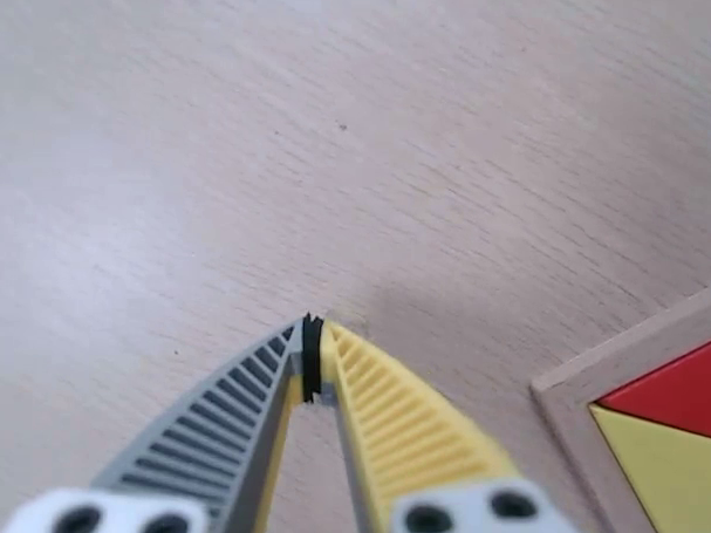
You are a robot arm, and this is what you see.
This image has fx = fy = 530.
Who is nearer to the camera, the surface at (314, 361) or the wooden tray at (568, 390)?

the surface at (314, 361)

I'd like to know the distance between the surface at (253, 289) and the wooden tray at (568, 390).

3.6 in

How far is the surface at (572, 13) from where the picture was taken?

5.6 in

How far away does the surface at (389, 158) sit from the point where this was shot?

5.7 in

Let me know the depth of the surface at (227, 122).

5.6 in

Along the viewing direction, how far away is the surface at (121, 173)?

5.7 in

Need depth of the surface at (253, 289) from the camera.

5.8 in

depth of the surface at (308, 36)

5.5 in

